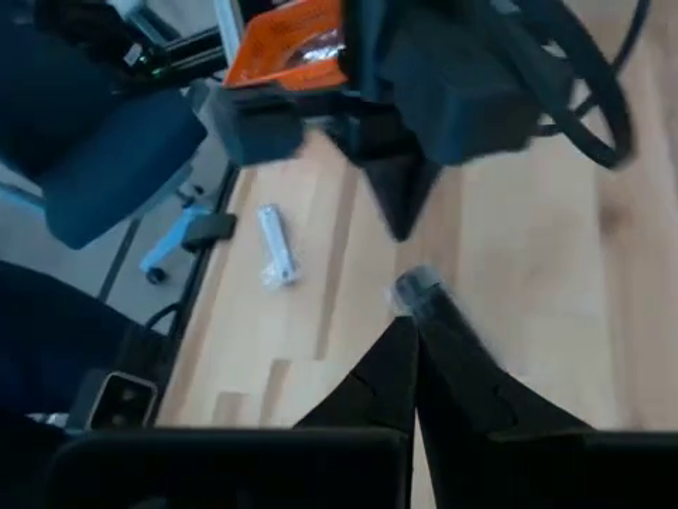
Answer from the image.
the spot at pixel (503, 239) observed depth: 296 millimeters
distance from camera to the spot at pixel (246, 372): 346 millimeters
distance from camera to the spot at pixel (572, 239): 273 millimeters
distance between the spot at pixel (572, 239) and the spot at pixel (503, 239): 42 millimeters
